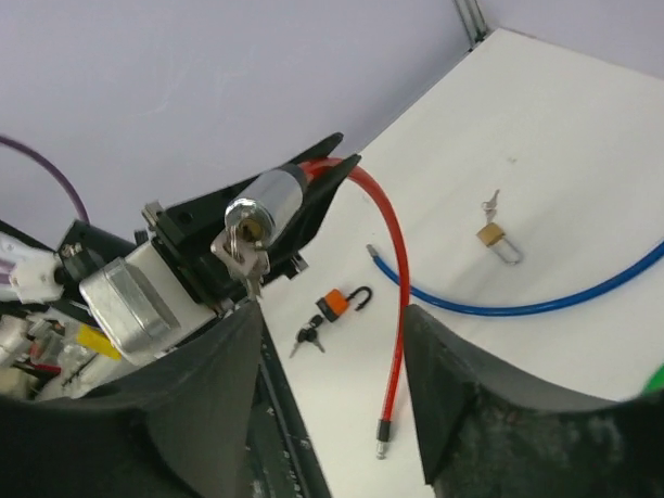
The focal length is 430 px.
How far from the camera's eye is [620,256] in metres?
0.50

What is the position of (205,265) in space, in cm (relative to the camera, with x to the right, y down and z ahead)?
(-7.3, 0.9, 24.4)

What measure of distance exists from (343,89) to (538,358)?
0.62 meters

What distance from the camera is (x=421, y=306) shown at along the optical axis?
2.016 ft

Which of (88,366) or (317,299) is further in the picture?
(88,366)

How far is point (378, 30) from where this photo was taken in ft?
2.67

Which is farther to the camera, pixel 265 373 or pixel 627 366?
pixel 265 373

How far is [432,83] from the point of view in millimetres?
920

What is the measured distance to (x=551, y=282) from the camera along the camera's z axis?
528 millimetres

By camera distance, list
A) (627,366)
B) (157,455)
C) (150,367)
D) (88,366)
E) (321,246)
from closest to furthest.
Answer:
(157,455), (150,367), (627,366), (321,246), (88,366)

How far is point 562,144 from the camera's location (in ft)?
2.03

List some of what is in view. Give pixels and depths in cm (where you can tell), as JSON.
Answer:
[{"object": "small brass padlock", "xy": [493, 232], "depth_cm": 59.8}, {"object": "barrel", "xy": [266, 204], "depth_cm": 18.2}, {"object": "key", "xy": [240, 257]}, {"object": "blue cable", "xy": [525, 308]}, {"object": "open orange padlock", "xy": [336, 304], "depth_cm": 68.5}, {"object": "red cable", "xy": [404, 270]}]

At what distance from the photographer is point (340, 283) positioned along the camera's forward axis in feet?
2.39

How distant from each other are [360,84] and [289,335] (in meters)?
0.52

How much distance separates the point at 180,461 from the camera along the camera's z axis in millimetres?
72

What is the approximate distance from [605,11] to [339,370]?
62.7cm

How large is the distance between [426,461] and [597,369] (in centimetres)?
43.9

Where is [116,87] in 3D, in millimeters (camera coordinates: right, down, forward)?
(-360, -270, 709)
